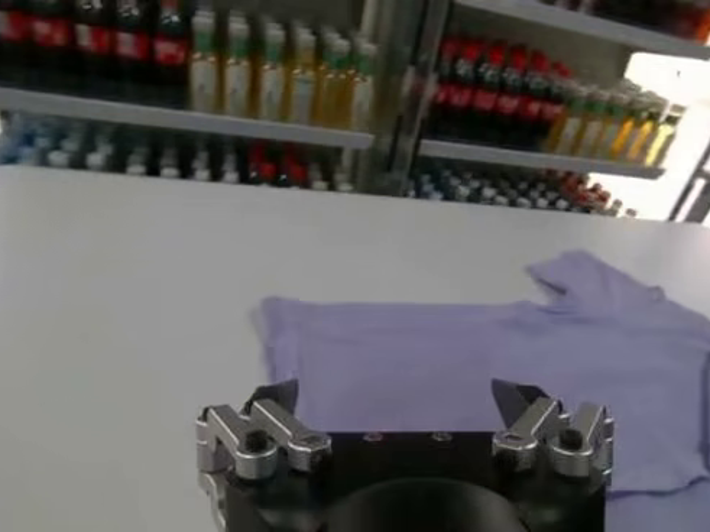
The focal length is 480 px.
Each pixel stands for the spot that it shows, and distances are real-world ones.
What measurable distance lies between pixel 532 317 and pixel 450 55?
0.876m

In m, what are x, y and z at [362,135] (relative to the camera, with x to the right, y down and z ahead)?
(0.019, -0.316, 1.159)

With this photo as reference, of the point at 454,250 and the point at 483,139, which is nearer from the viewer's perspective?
the point at 454,250

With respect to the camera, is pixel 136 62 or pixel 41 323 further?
pixel 136 62

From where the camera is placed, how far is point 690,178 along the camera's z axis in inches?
55.20

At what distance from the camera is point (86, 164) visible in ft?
3.623

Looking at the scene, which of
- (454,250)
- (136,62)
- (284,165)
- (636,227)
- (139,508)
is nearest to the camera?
(139,508)

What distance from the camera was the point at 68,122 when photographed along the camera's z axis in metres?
1.184

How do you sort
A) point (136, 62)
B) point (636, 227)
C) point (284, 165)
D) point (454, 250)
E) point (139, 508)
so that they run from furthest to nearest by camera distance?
1. point (284, 165)
2. point (136, 62)
3. point (636, 227)
4. point (454, 250)
5. point (139, 508)

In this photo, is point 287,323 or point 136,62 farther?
point 136,62

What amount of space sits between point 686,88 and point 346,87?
4.005 feet

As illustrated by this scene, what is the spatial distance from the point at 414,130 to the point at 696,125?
168.4 centimetres

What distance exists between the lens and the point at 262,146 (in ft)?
4.116

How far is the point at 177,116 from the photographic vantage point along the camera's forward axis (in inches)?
40.88

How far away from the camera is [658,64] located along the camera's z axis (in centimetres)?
155.6

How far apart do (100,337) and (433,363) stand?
264mm

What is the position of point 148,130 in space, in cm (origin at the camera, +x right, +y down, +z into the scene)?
(-53.6, -35.1, 125.6)

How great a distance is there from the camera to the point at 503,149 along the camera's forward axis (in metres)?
1.280

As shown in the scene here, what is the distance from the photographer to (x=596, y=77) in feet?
4.914

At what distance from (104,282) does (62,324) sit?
5.9 cm

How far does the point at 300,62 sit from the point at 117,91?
1.282 feet

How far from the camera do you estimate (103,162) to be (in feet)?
3.552

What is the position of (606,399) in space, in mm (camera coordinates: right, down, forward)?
(218, 115, 402)
